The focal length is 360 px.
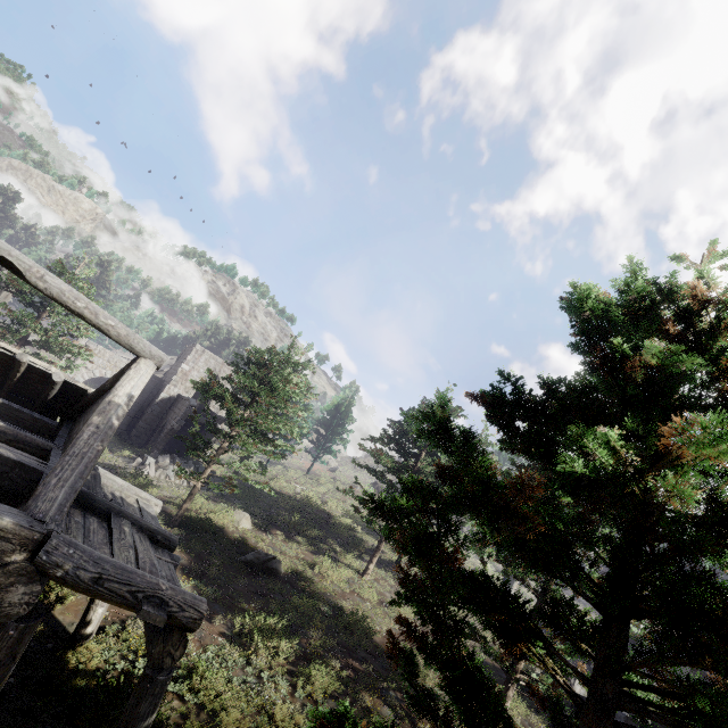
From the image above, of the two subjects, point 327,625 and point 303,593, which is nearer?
point 327,625

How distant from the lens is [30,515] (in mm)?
4504

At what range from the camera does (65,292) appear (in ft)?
26.1

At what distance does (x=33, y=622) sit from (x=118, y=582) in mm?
845

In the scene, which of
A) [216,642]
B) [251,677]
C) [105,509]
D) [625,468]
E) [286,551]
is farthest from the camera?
[286,551]

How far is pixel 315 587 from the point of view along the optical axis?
16.4 m

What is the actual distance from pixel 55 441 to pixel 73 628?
15.1 ft

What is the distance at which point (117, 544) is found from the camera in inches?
224

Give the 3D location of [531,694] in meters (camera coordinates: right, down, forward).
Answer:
(2.31, 4.55, 5.01)

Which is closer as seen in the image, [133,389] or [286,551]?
[133,389]

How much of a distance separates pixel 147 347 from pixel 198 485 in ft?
31.6

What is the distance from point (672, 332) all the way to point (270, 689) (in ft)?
37.8

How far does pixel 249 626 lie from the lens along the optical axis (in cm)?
1116

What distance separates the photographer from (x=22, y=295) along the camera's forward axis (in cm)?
1844

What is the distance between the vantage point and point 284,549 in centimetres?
1916

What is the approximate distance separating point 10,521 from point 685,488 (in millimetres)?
6565

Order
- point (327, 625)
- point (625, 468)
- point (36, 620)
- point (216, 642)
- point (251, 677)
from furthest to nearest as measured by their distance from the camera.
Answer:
1. point (327, 625)
2. point (216, 642)
3. point (251, 677)
4. point (36, 620)
5. point (625, 468)

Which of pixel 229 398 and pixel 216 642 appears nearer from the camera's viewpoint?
pixel 216 642

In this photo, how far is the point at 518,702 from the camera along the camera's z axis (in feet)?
46.7

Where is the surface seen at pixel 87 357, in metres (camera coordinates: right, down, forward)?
(-15.00, -0.34, 19.72)

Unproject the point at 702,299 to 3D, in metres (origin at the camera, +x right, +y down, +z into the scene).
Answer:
(3.50, -0.66, 3.76)

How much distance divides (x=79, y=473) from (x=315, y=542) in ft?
63.4

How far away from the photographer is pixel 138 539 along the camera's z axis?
6.32 m
